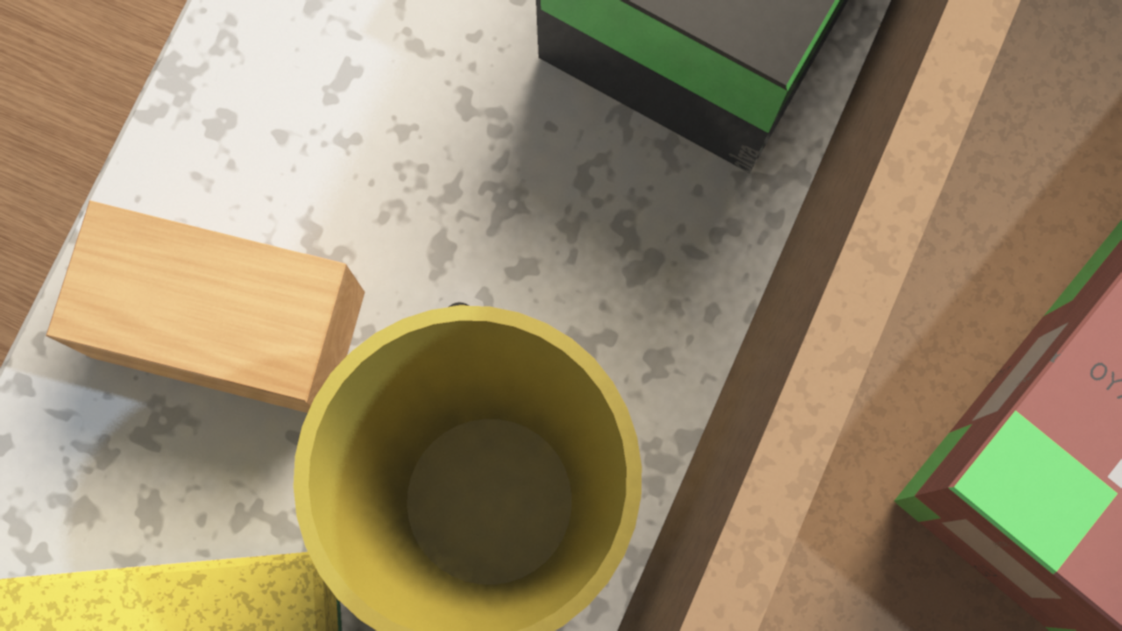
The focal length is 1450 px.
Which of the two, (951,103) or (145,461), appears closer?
(951,103)

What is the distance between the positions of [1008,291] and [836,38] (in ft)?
0.27

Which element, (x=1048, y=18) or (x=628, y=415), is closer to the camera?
(x=628, y=415)

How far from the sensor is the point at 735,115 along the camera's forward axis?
354mm

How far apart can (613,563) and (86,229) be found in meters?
0.16

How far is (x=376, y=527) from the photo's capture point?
0.33 meters

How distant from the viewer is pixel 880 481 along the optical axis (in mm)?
372

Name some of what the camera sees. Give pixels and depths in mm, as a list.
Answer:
- cup (467, 475): 371 mm

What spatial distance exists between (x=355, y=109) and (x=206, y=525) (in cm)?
11.7

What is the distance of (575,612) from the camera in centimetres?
28.0

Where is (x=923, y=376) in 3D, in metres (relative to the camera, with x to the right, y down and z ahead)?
(0.094, 0.016, 0.377)

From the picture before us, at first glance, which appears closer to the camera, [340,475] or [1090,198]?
[340,475]

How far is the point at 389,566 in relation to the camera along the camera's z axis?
32.3 cm

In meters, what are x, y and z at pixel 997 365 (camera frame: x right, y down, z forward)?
(0.113, 0.013, 0.377)

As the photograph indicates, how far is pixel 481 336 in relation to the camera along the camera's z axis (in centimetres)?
30.1

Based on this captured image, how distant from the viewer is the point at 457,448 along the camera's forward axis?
14.65 inches

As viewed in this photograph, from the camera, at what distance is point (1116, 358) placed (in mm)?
322

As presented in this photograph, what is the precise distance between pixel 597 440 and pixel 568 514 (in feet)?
0.20
